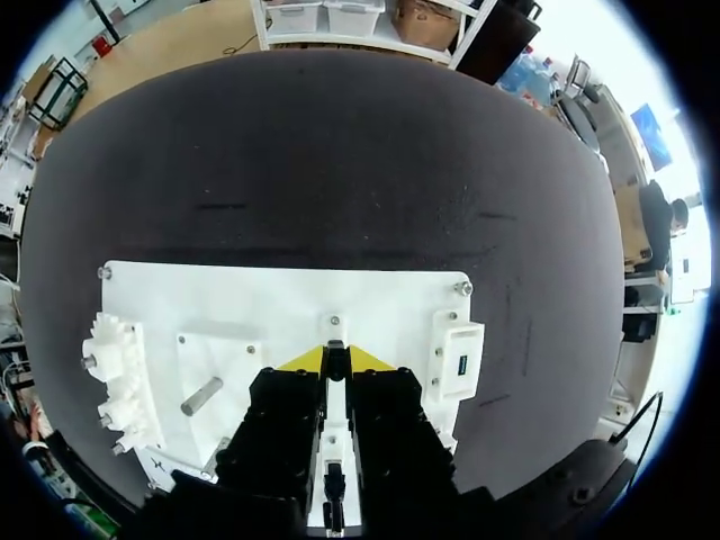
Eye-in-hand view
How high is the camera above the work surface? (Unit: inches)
It's 5.9 in up.
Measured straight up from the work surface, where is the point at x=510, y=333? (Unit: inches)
It's 0.0 in up.
